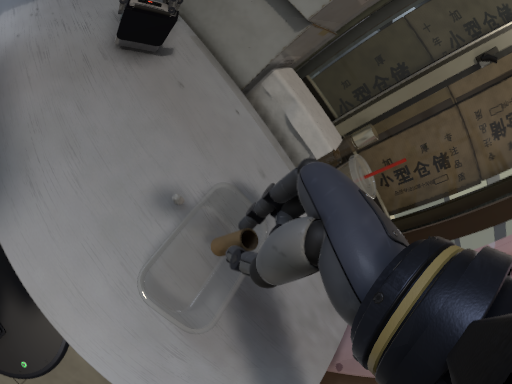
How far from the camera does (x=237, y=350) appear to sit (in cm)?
24.9

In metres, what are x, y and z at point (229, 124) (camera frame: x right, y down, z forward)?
(-0.046, -0.117, 0.375)

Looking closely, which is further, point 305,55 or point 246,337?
point 305,55

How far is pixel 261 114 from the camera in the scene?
17.94 inches

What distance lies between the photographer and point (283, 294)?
0.328m

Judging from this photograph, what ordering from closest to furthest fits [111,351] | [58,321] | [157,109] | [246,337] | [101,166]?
[58,321] < [111,351] < [101,166] < [246,337] < [157,109]

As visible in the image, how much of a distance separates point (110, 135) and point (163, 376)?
0.300 meters

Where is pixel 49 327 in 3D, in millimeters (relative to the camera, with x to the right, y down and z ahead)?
(-598, 392, 363)

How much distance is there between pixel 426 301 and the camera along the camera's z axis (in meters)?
0.043

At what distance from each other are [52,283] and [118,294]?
7.6 centimetres

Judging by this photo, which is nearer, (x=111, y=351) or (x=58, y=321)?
(x=58, y=321)

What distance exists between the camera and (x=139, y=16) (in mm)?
213

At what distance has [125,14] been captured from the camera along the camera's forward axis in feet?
0.659

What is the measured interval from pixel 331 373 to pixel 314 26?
2.462 ft

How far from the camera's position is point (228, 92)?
15.79 inches

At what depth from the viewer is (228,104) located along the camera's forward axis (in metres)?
0.390

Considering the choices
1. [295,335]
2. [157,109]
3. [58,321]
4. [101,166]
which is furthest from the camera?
[295,335]

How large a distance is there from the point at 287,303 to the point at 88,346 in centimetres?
28.8

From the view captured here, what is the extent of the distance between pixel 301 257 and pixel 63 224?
239 mm

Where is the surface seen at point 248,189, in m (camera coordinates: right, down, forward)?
(-0.012, -0.004, 0.354)

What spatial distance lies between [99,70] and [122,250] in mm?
264

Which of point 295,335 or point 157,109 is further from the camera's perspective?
point 295,335

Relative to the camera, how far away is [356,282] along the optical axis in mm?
68
